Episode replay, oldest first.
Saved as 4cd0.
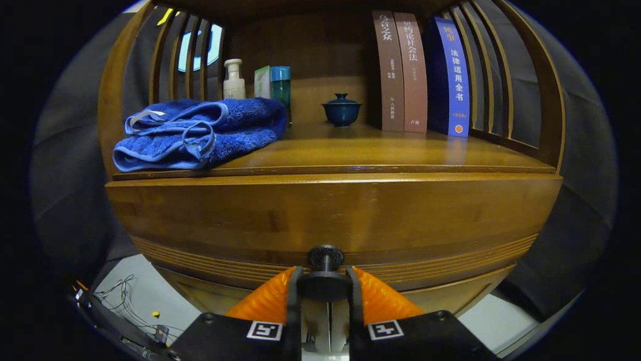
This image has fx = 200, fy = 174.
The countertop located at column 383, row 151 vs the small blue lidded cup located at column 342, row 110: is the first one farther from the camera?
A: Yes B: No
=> B
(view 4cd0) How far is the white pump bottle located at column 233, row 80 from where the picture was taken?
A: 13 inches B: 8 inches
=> A
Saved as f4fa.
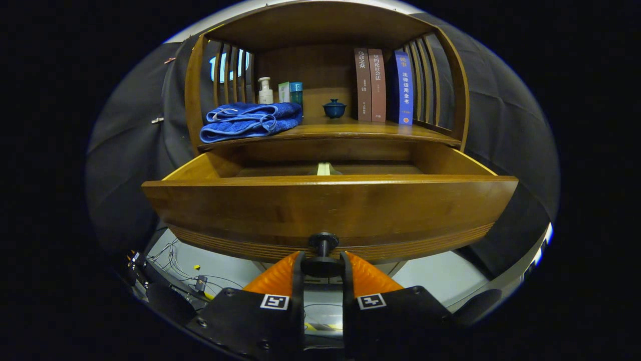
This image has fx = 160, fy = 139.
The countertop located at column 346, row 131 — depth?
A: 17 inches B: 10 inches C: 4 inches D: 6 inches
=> B
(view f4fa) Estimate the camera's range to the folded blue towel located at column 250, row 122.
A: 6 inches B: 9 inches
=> B
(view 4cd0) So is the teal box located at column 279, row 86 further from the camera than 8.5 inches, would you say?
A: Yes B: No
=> A
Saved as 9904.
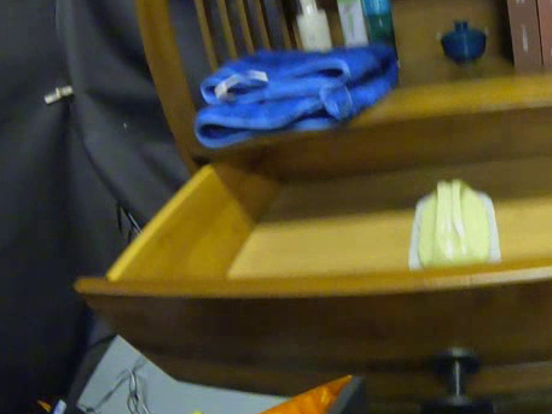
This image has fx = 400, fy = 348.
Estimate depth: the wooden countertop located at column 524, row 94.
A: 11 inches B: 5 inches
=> A
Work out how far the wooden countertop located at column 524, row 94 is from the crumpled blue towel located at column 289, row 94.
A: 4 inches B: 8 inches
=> B
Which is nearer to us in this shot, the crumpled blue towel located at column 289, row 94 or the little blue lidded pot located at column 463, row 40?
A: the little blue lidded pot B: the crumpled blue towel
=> B
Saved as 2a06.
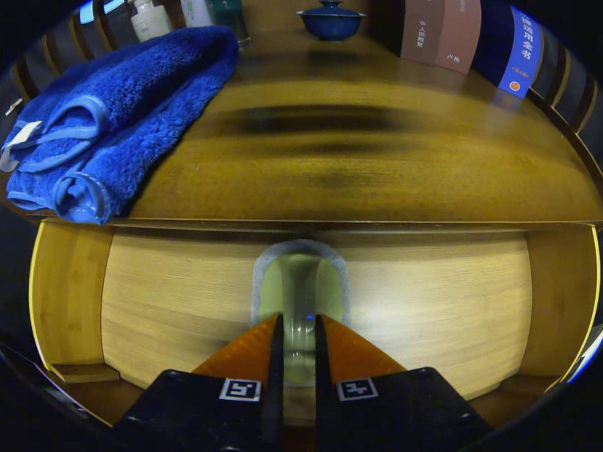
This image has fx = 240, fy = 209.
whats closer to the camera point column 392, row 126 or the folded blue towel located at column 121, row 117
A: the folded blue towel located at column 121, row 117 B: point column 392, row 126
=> A
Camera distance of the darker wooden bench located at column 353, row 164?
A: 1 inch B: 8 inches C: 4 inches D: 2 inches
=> C
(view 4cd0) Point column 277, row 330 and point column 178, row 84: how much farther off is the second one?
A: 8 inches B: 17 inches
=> A
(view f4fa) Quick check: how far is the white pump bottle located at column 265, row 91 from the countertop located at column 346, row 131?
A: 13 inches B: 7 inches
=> A
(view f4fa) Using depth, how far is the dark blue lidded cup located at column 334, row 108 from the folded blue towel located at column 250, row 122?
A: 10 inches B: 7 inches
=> A
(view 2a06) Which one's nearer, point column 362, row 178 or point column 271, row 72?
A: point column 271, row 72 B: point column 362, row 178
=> B
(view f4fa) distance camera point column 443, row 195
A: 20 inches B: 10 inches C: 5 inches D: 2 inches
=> C
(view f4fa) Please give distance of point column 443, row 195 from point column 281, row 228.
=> 6 inches
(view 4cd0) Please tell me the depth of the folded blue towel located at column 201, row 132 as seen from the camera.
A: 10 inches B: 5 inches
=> B
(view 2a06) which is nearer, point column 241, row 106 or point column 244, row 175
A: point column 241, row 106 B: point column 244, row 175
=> B
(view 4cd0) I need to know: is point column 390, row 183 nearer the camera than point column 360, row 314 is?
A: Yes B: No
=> B
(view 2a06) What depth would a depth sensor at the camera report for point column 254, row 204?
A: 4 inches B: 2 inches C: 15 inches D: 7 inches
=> A
